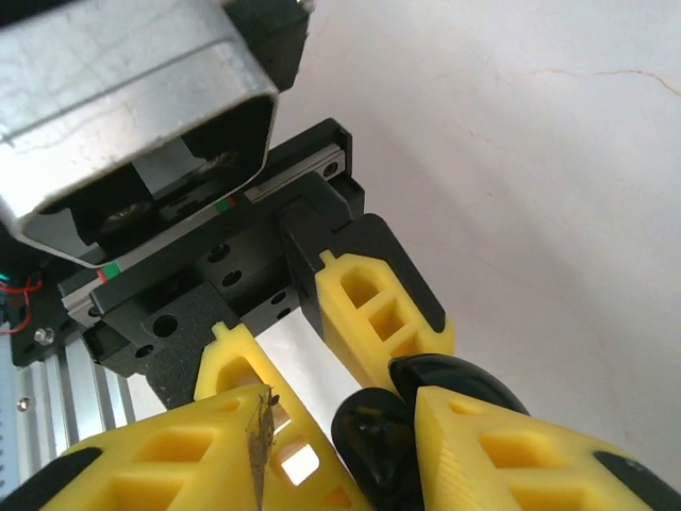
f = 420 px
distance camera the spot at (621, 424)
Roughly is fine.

Approx. 0.20m.

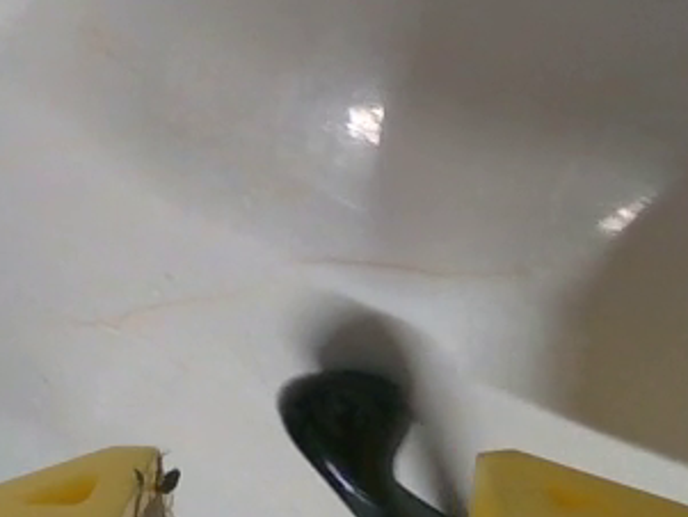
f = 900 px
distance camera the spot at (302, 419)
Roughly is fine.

Approx. 0.11m.

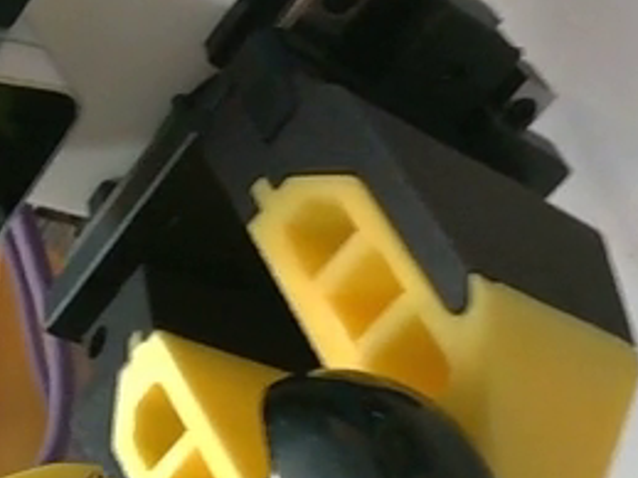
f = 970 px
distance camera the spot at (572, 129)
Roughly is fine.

Approx. 0.37m.

